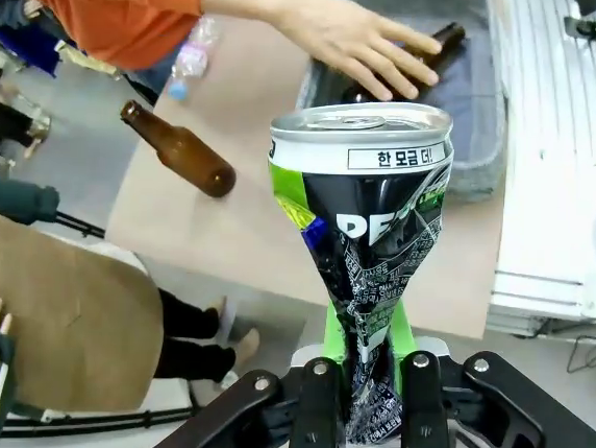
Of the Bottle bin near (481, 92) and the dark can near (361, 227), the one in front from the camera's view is the dark can.
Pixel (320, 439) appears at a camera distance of 80 mm.
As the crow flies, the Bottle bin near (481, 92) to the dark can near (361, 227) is 421 mm.
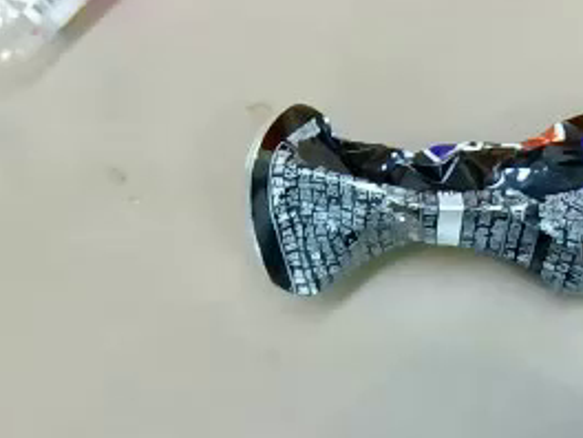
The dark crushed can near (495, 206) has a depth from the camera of 200 mm.
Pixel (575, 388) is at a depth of 228 mm.
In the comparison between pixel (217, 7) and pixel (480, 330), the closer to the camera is pixel (480, 330).
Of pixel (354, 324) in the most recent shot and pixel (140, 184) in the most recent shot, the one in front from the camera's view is pixel (354, 324) in the most recent shot.
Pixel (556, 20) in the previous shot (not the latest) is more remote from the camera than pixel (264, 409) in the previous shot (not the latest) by 452 mm.
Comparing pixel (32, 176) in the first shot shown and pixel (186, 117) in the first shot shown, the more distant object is pixel (32, 176) in the first shot shown.
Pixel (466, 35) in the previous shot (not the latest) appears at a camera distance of 449 mm.
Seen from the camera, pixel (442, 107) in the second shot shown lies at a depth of 264 mm.
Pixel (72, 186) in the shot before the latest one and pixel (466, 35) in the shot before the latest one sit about 2172 mm from each other.
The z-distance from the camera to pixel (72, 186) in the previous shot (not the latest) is 1953 mm.
